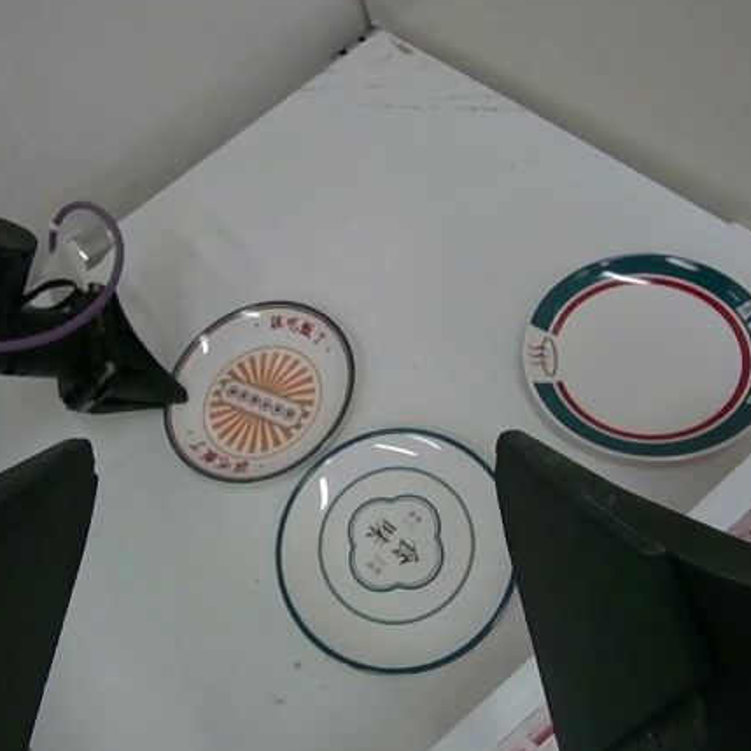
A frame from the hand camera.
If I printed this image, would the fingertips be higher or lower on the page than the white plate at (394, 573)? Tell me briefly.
The fingertips are higher in the image.
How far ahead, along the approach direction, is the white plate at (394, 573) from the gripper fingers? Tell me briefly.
The approach depth from the fingertips to the white plate at (394, 573) is about 12.3 centimetres.
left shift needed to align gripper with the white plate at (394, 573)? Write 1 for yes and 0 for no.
0
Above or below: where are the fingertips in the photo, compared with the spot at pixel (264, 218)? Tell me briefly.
In the photo, the fingertips are below the spot at pixel (264, 218).
